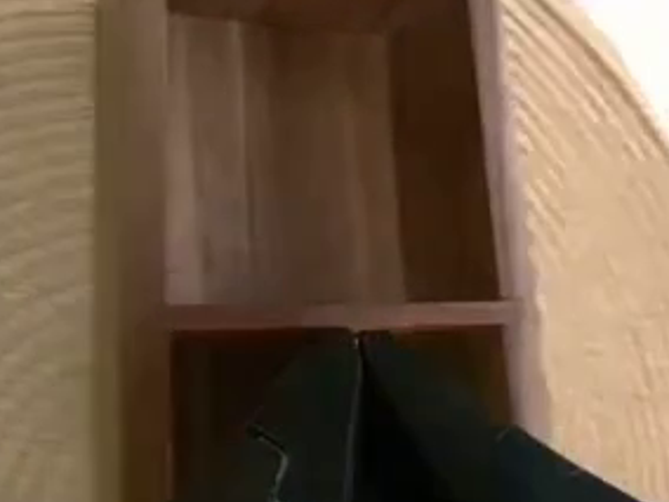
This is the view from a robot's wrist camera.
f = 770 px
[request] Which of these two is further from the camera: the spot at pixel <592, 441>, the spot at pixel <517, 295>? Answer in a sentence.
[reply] Between the spot at pixel <592, 441> and the spot at pixel <517, 295>, the one lying at greater depth is the spot at pixel <592, 441>.
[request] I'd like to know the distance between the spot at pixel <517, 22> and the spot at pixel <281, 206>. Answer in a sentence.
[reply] The distance of the spot at pixel <517, 22> from the spot at pixel <281, 206> is about 0.113m.
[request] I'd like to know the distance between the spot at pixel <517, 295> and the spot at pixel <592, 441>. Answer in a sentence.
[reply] As the crow flies, the spot at pixel <517, 295> to the spot at pixel <592, 441> is 0.094m.
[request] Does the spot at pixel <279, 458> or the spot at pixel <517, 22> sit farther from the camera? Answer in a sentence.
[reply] Between the spot at pixel <279, 458> and the spot at pixel <517, 22>, the greater distance from the camera belongs to the spot at pixel <517, 22>.
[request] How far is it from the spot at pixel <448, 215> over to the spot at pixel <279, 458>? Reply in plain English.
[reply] Straight-line distance, the spot at pixel <448, 215> to the spot at pixel <279, 458>: 0.087m.
